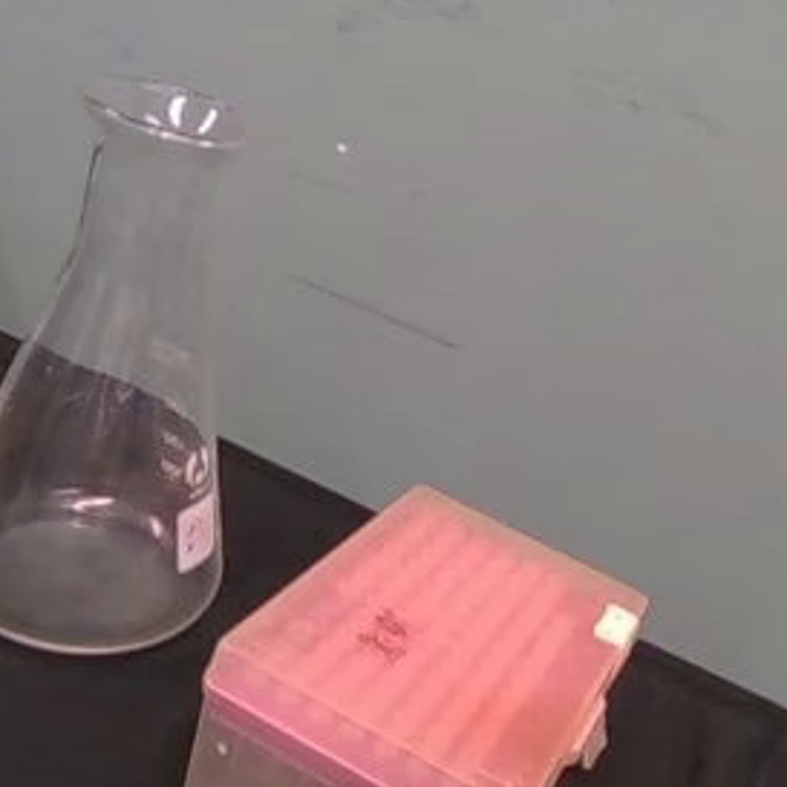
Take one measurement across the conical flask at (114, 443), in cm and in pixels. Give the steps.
Physical span ≈ 15.5 cm
Endpoints: (43, 646), (233, 111)
Apparent span = √((233 − 43)² + (646 − 111)²) = 568 px
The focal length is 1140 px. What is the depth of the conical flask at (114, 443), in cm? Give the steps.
Depth = focal length × physical span / apparent span = 1140 × 15.5 / 568 = 31.1 cm
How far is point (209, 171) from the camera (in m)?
0.28
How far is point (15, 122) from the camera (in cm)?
74.1
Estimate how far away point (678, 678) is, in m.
0.41
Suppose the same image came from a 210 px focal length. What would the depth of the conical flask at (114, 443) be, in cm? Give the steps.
Depth = focal length × physical span / apparent span = 210 × 15.5 / 568 = 5.7 cm
